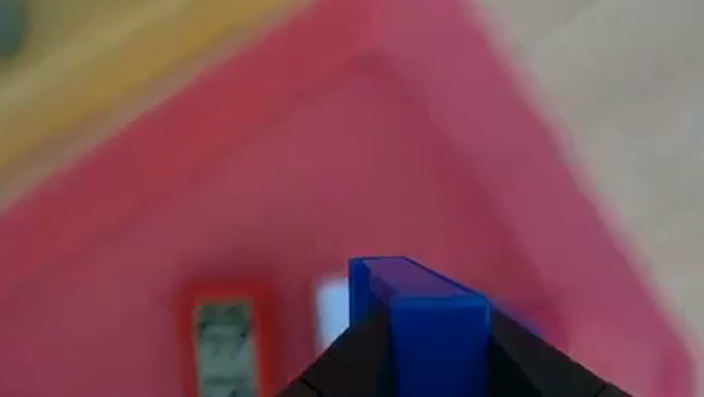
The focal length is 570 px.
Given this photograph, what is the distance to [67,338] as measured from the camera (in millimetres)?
225

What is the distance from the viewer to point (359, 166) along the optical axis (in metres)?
0.242

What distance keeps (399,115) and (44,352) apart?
172 mm

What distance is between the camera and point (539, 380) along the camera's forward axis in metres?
0.072

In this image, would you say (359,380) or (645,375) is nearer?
(359,380)

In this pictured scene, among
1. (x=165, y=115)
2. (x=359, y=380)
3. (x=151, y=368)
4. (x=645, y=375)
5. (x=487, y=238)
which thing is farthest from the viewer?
(x=487, y=238)

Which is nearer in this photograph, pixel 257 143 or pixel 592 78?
pixel 257 143

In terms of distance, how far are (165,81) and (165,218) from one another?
55mm

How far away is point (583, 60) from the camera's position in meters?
0.257

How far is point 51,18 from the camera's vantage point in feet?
0.746

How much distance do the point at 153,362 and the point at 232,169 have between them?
8.4cm

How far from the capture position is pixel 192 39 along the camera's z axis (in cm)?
21.7

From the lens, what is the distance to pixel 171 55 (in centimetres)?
21.8

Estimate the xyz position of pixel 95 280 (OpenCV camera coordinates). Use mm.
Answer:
(-101, 32, 227)

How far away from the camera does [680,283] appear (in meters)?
0.263

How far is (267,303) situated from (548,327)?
0.127 metres

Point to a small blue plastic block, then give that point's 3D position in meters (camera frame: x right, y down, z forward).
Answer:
(422, 373), at (0.011, 0.028, 0.088)

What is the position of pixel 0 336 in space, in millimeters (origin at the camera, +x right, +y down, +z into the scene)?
(-136, 54, 222)
